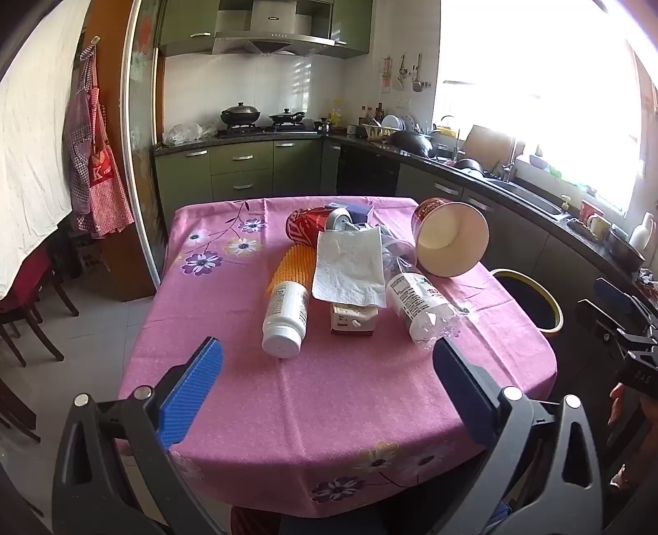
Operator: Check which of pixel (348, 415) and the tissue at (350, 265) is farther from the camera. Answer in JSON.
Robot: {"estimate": "tissue at (350, 265)"}
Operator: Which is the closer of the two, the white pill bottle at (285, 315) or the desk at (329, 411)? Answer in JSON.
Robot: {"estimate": "desk"}
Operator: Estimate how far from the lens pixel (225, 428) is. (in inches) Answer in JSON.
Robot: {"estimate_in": 7.4}
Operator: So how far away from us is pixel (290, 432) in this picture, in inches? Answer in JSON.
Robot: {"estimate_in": 7.6}
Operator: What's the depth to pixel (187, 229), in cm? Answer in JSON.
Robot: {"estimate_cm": 50.5}
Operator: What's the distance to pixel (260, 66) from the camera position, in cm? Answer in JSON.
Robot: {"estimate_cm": 166.2}
